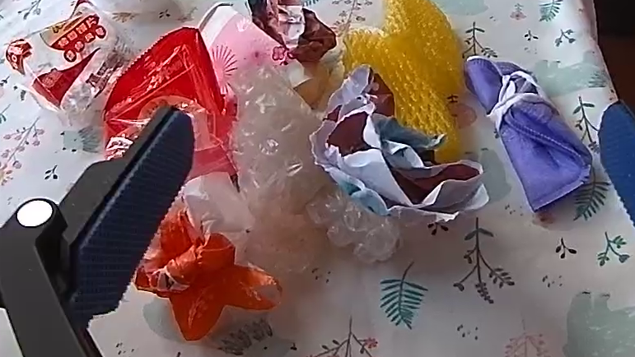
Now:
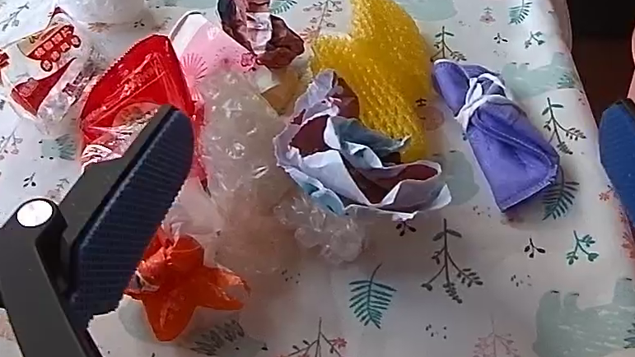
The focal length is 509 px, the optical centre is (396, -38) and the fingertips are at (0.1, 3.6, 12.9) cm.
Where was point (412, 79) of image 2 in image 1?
[445, 75]
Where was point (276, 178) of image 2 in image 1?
[311, 175]
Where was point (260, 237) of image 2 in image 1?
[290, 235]
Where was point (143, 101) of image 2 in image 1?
[170, 94]
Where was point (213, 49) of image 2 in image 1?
[244, 42]
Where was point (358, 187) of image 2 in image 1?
[399, 187]
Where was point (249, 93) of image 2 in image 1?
[282, 88]
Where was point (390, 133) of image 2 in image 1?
[424, 130]
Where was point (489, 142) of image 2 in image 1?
[523, 141]
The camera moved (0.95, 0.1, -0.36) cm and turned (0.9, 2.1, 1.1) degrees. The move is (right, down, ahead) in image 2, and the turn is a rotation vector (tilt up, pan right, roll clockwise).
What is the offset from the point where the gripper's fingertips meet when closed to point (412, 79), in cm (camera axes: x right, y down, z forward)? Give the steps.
Match in image 1: (445, 75)
Lens distortion: too large to triangulate
Estimated depth ≈ 28.7 cm
Right of the camera = (x - centre x) · depth / focal length = (412 - 396) · 28.7 / 509 = 0.9 cm
Down from the camera = (y - centre y) · depth / focal length = (79 - (-38)) · 28.7 / 509 = 6.6 cm
Offset = (right, down, depth) - fingertips = (0.9, 6.6, 28.7) - (0.1, 3.6, 12.9) = (0.8, 3.0, 15.8) cm
Is that point where the fingertips would close? no
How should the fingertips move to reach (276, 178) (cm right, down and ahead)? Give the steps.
Match in image 1: (311, 175)
Lens distortion: too large to triangulate
Estimated depth ≈ 19.2 cm
Right of the camera ≈ -5.0 cm
Down from the camera ≈ 8.9 cm
Offset = (right, down, depth) - fingertips = (-5.0, 8.9, 19.2) - (0.1, 3.6, 12.9) = (-5.1, 5.3, 6.3) cm
Is that point where the fingertips would close? no
